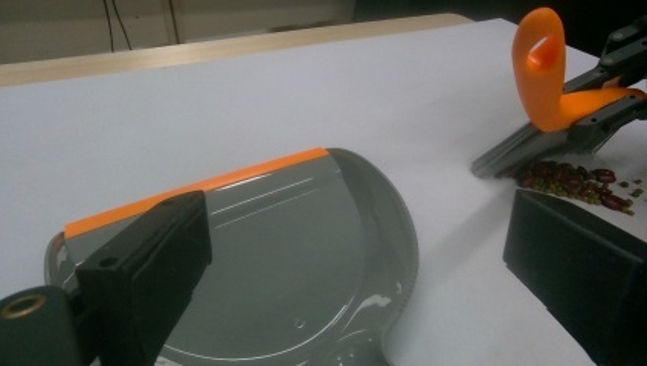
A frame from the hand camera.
<question>How far apart are the spot at (40, 339) and the spot at (374, 84) in real space, point to point (millimeters)?</question>
<answer>359</answer>
<question>For this image, determine the depth of the spot at (374, 84). I need it in millimeters.</question>
<answer>367</answer>
<question>The spot at (40, 339) and the spot at (392, 150): which one is nearer to the camera?</question>
<answer>spot at (40, 339)</answer>
<question>Less than 250 millimetres from the camera: is that where the spot at (307, 104) is?</question>
<answer>No</answer>
<question>what is distance of the spot at (258, 330) to the camera
I need it in millimeters.</question>
<answer>162</answer>
